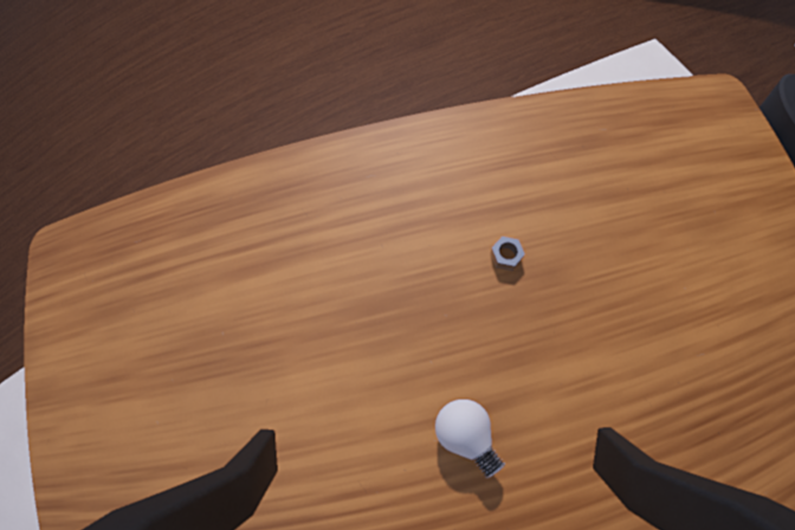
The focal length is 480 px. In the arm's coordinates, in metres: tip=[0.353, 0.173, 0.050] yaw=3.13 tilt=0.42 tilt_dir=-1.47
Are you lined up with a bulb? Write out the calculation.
Bulb: pixel (469, 434)
Going straight down, the gripper lands at: (431, 452)
Offset right in the picture ≈ 0.017 m
Offset up in the picture ≈ 0.008 m
Picture right, in the arm's axes = (cos(yaw), sin(yaw)) = (cos(3.13), sin(3.13)) = (-1.000, 0.012)
Picture up, in the arm's axes = (-sin(yaw), cos(yaw)) = (-0.012, -1.000)
Move = offset right × picture right + offset up × picture up = 0.017 × (-1.000, 0.012) + 0.008 × (-0.012, -1.000) = (-0.017, -0.008) m
New position = tip + move = (0.353, 0.173) + (-0.017, -0.008) = (0.336, 0.165) m
Distance to move = √((-0.017)² + (-0.008)²) = 0.019 m
Lined up (within 0.02 m)? 0.019 < 0.02, so yes
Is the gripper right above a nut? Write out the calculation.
Nut: pixel (511, 246)
Going straight down, the gripper lands at: (431, 452)
Offset right in the picture ≈ 0.046 m
Offset up in the picture ≈ 0.112 m
Picture right, in the arm's axes = (cos(yaw), sin(yaw)) = (cos(3.13), sin(3.13)) = (-1.000, 0.012)
Picture up, in the arm's axes = (-sin(yaw), cos(yaw)) = (-0.012, -1.000)
Move = offset right × picture right + offset up × picture up = 0.046 × (-1.000, 0.012) + 0.112 × (-0.012, -1.000) = (-0.047, -0.111) m
New position = tip + move = (0.353, 0.173) + (-0.047, -0.111) = (0.306, 0.062) m
Distance to move = √((-0.047)² + (-0.111)²) = 0.121 m
Lined up (within 0.02 m)? 0.121 ≥ 0.02, so no
